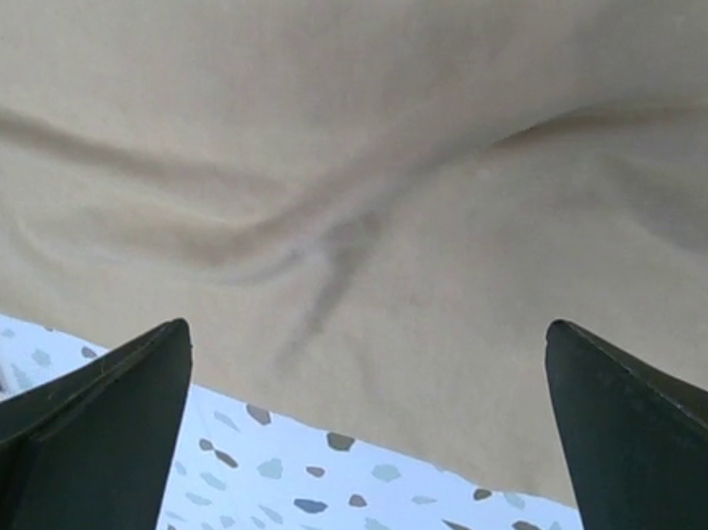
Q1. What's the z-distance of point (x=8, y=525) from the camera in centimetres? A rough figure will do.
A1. 8 cm

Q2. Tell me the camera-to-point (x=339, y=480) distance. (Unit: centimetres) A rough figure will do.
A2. 30 cm

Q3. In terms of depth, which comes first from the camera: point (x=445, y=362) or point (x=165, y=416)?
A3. point (x=165, y=416)

